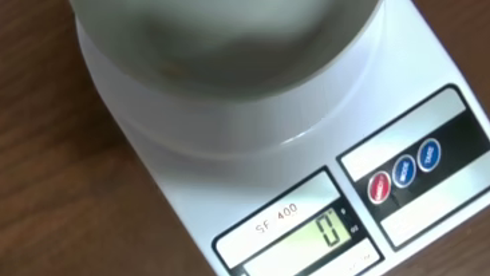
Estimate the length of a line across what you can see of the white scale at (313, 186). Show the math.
Physical size ≈ 15.1 cm
Edge pixels: (163, 193), (426, 23)
Size in the image = √((426 − 163)² + (193 − 23)²) = 313 px
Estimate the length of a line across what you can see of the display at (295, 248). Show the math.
Physical size ≈ 1.8 cm
Edge pixels: (287, 236), (307, 266)
Size in the image = √((307 − 287)² + (266 − 236)²) = 36 px
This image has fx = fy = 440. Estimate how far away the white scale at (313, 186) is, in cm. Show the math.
Depth = focal length × physical size ÷ size in the image = 440 × 15.1 ÷ 313 = 21.2 cm
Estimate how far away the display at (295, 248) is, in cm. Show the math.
Depth = focal length × physical size ÷ size in the image = 440 × 1.8 ÷ 36 = 22.0 cm
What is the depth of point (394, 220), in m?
0.213
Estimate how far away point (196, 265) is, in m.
0.233
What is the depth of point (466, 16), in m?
0.229
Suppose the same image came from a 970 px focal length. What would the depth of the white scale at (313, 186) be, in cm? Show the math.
Depth = focal length × physical size ÷ size in the image = 970 × 15.1 ÷ 313 = 46.8 cm
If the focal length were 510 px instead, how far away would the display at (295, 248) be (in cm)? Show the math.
Depth = focal length × physical size ÷ size in the image = 510 × 1.8 ÷ 36 = 25.5 cm
